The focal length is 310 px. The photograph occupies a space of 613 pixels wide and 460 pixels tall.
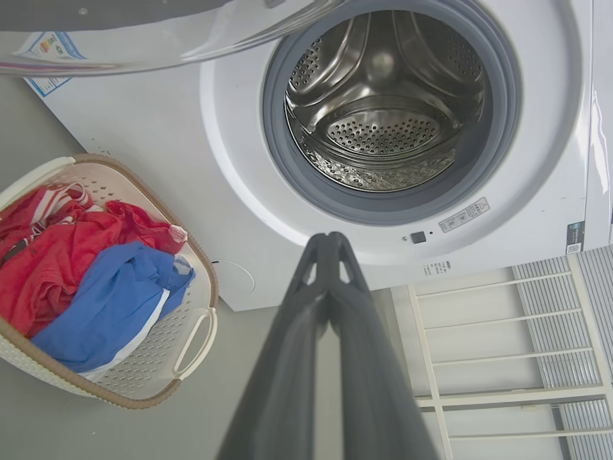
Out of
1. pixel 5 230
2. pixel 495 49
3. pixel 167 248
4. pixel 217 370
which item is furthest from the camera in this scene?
pixel 217 370

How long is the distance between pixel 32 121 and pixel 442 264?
27.06 inches

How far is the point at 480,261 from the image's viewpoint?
19.99 inches

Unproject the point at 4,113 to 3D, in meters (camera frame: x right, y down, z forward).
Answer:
(-0.431, -0.167, 0.469)

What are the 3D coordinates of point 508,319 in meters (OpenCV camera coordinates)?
(1.093, 0.492, 1.597)

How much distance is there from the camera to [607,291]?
1471 mm

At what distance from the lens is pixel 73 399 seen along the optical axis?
1.547 feet

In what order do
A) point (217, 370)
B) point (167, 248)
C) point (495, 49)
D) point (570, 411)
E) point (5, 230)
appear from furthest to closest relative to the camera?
point (570, 411), point (217, 370), point (167, 248), point (5, 230), point (495, 49)

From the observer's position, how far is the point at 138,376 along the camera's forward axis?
461 mm

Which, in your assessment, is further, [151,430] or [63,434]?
[151,430]

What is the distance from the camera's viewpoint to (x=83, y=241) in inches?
16.44

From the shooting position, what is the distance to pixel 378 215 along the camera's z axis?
519mm

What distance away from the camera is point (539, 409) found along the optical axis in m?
1.511

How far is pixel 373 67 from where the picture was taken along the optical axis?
71.0cm

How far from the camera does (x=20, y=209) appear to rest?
0.407 meters

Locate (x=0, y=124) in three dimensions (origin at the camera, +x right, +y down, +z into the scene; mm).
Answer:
(-430, -149, 462)

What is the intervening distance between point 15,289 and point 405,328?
192.1 cm

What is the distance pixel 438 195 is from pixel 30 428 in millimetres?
638

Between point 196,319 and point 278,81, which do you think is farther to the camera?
point 196,319

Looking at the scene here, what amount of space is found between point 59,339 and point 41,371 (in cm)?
3.5

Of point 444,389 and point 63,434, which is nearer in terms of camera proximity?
point 63,434

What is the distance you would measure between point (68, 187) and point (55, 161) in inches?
3.43

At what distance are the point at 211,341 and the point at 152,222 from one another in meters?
0.197
